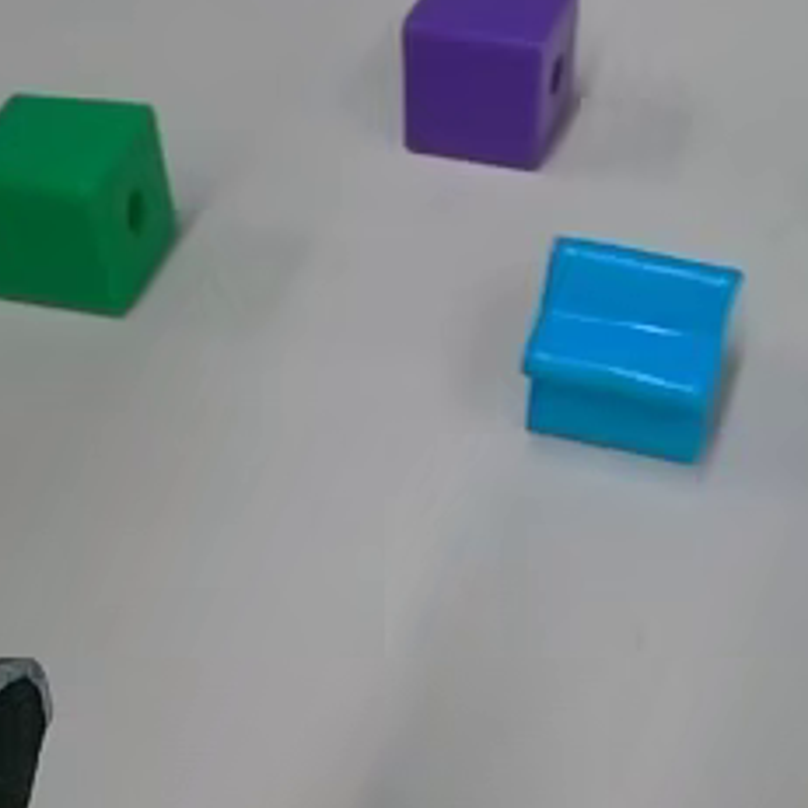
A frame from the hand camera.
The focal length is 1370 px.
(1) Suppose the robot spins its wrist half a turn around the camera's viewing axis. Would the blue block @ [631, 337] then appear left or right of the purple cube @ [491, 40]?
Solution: Left
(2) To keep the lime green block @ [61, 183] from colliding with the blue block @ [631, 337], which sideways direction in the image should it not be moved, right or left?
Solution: Right
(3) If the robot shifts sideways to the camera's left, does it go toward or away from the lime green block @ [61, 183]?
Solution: Toward
